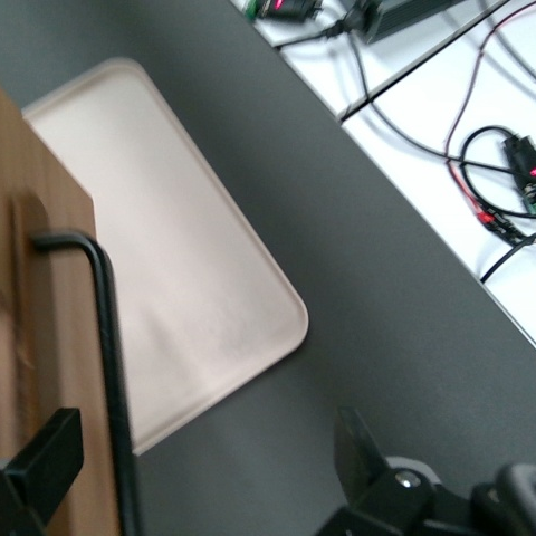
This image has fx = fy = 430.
what sideways move puts the gripper in line with the handle bar at (108, 370)? (in centimeters) Roughly is fine. Count left as positive.
Answer:
4
Compute the distance along the gripper's forward axis from the finger tips to the handle bar at (108, 370). (in centimeters) Roughly is fine.
Answer:
2
In the gripper frame, how far must I translate up or down so I'm aligned with the handle bar at (108, 370)? (in centimeters) Roughly is fine. Positive means up.
Answer:
1
